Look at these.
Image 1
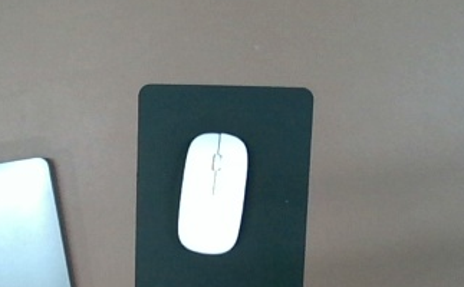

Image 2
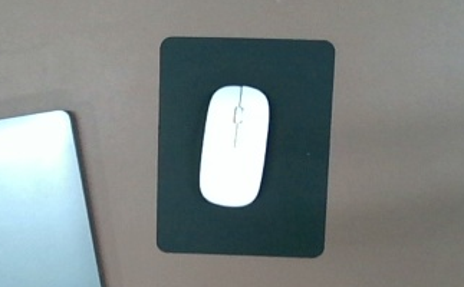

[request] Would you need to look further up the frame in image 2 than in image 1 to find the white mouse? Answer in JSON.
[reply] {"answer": "yes"}
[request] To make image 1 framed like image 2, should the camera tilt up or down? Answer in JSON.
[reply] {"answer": "down"}
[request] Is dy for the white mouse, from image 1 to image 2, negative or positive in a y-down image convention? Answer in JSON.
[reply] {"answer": "negative"}
